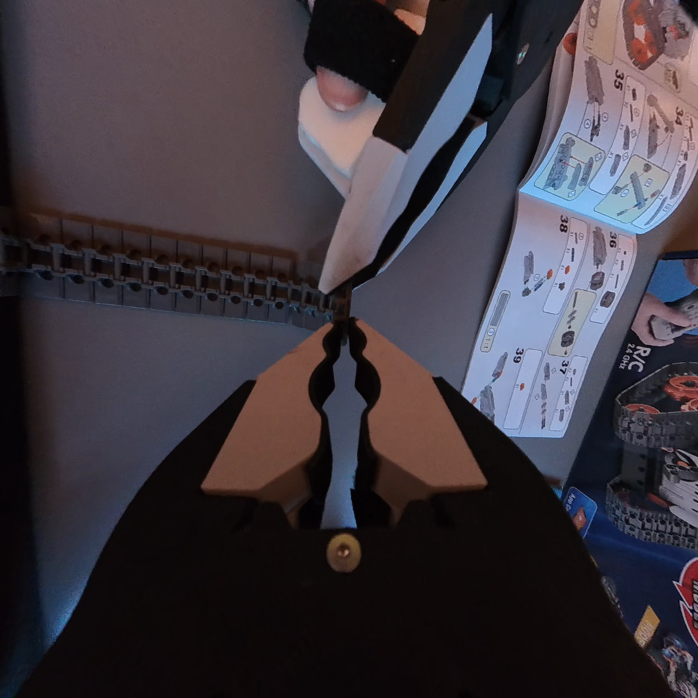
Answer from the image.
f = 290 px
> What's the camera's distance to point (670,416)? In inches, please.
Around 9 inches
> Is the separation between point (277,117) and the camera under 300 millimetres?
Yes
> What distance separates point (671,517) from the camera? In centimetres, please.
Around 22 centimetres
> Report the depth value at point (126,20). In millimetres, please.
Around 130 millimetres
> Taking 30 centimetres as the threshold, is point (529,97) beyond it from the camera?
No
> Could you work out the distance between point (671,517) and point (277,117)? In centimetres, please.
Around 37 centimetres
